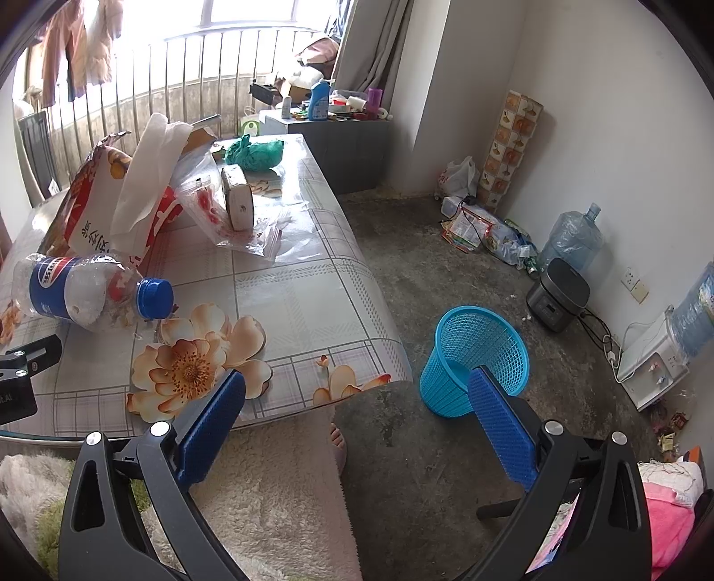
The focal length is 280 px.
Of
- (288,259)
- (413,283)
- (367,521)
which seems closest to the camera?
(288,259)

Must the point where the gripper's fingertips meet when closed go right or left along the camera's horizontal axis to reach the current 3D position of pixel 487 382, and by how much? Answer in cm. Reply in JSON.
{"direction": "right", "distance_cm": 4.6}

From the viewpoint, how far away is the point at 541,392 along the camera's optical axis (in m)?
0.732

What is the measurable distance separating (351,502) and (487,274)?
1.019 meters

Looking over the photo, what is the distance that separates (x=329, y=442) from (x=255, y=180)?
37.1 centimetres

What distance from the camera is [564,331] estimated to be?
37.02 inches

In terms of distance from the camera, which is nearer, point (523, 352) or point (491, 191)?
point (523, 352)

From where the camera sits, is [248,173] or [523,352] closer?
[248,173]

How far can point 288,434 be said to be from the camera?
188 mm

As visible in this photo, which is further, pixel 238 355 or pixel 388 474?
pixel 388 474

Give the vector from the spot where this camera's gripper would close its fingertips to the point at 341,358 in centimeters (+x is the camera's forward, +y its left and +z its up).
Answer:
(7.1, 1.1, -1.0)

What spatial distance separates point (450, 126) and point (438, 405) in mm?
1345

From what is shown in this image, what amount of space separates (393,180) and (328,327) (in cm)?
141.8

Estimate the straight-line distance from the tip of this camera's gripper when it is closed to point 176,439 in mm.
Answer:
88

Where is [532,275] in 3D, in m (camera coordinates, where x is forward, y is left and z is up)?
(1.143, -0.873, 0.094)

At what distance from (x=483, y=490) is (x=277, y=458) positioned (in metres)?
0.647

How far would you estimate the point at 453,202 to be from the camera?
4.299 ft

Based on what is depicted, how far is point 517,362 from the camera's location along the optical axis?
57.5 cm

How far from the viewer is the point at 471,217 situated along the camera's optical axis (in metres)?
1.236

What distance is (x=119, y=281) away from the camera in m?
0.184

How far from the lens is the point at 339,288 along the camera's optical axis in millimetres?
251

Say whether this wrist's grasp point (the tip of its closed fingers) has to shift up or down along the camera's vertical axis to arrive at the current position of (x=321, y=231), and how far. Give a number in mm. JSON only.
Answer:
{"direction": "up", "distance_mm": 109}

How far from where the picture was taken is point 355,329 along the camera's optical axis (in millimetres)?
222

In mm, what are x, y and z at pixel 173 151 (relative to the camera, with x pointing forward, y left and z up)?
(202, 180, 142)

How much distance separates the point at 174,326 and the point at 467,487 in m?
0.716

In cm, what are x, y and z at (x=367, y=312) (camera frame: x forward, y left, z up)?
(24.0, -1.1, -1.6)

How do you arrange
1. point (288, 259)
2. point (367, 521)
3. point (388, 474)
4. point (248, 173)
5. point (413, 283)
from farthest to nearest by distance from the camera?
point (413, 283), point (388, 474), point (367, 521), point (248, 173), point (288, 259)
